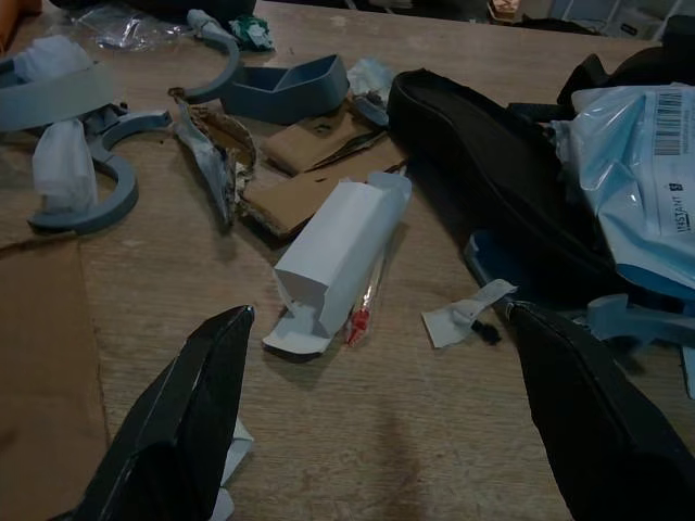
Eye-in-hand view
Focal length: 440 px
Can the hand, opened 20 millimetres, get around the white box? Return a boolean.

false

How much distance separates the camera from the white box? I need it in millimetres.

210 millimetres

